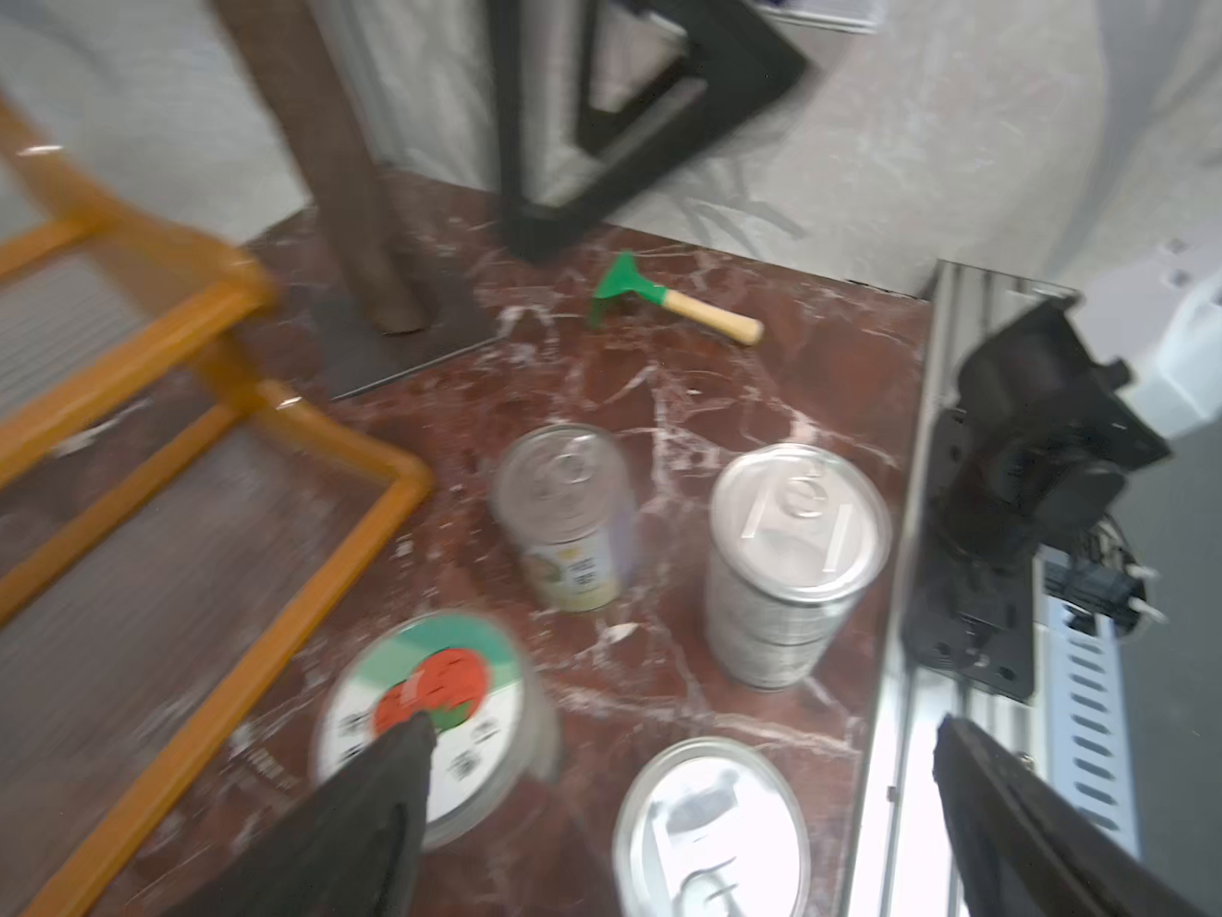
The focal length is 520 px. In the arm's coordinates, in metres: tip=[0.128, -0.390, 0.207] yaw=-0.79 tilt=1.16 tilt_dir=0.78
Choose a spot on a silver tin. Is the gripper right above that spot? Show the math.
Silver tin: at (709, 851)
Spot straight below the gripper: (678, 836)
Gap right in the image: about 0.012 m
Gap up in the image: about -0.005 m
Image right, in the arm's axes = (cos(yaw), sin(yaw)) = (cos(-0.79), sin(-0.79)) = (0.704, -0.710)
Image up, in the arm's axes = (-sin(yaw), cos(yaw)) = (0.710, 0.704)
Move = gap right * image right + gap up * image up = 0.012 * (0.704, -0.710) + (-0.005) * (0.710, 0.704) = (0.005, -0.012) m
Goal = tip + move = (0.128, -0.390) + (0.005, -0.012) = (0.133, -0.402) m
Distance to move = sqrt(0.005^2 + (-0.012)^2) = 0.013 m
Lined up (within 0.02 m)? 0.013 < 0.02, so yes
